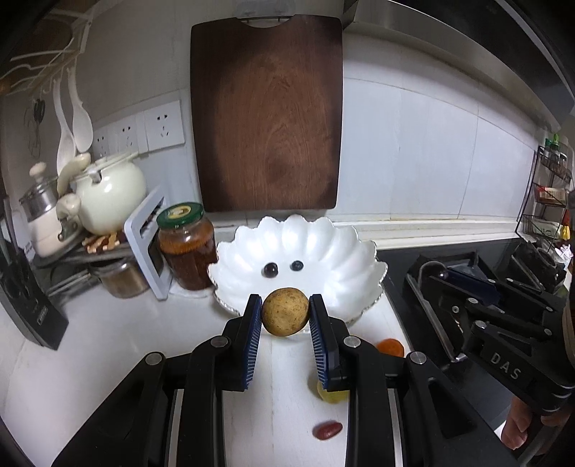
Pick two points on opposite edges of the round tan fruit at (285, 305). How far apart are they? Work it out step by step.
Real size ≈ 2.6 cm
Edges: (285, 287), (285, 337)
Size in the image = 337 - 287 = 50 px
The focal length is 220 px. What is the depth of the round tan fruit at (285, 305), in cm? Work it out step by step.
Distance = focal length * real size / size in the image = 220 * 2.6 / 50 = 11.4 cm
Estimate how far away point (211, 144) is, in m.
0.35
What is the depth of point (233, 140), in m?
0.35
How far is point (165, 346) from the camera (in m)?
0.28
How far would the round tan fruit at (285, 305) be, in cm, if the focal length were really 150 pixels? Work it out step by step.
Distance = focal length * real size / size in the image = 150 * 2.6 / 50 = 7.8 cm
